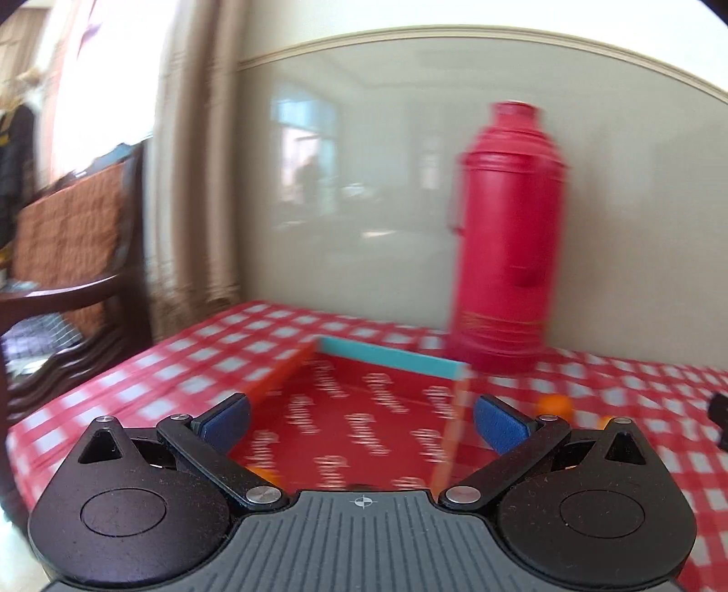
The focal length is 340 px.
Depth reading at the surface at (x=226, y=158)?
The surface at (x=226, y=158) sits 588 millimeters from the camera.
What's the front-to-back distance from the surface at (x=589, y=331) to the surface at (x=201, y=215), relative to the camera?
The range offset of the surface at (x=201, y=215) beyond the surface at (x=589, y=331) is 124 millimeters.
From the camera's point of view, which is nearer: the surface at (x=488, y=131) or the surface at (x=314, y=181)?
In the comparison between the surface at (x=488, y=131) and the surface at (x=314, y=181), the closer to the camera is the surface at (x=488, y=131).
Depth estimate for the surface at (x=251, y=121), please.
The distance from the camera to the surface at (x=251, y=121) comes out to 610 millimeters.
In this picture, how far from the camera is the surface at (x=626, y=344)?
The estimated depth of the surface at (x=626, y=344) from the camera is 466 millimeters.
